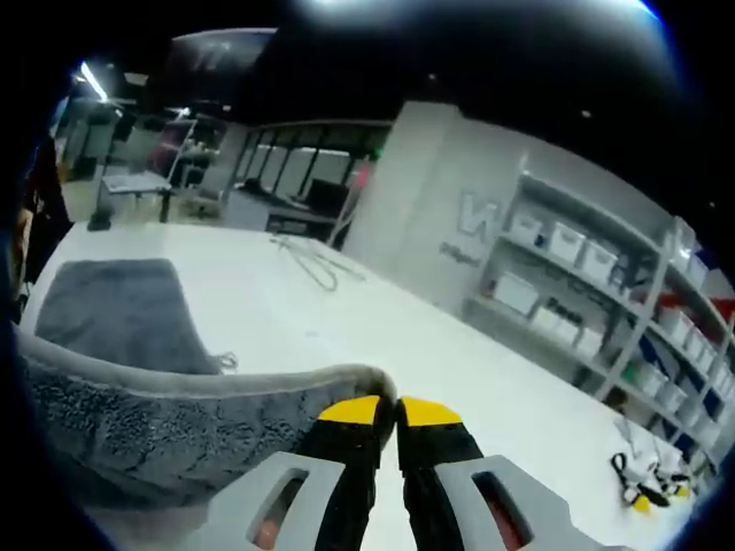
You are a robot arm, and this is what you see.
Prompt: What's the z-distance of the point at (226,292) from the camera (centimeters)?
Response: ~42.9 cm

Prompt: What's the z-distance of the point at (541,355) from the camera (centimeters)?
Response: ~197.6 cm

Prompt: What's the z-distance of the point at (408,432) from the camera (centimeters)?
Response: ~7.7 cm

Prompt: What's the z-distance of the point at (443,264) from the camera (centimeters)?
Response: ~258.4 cm

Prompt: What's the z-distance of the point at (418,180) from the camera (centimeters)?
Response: ~247.5 cm

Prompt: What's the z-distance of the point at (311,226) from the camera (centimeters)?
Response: ~265.1 cm

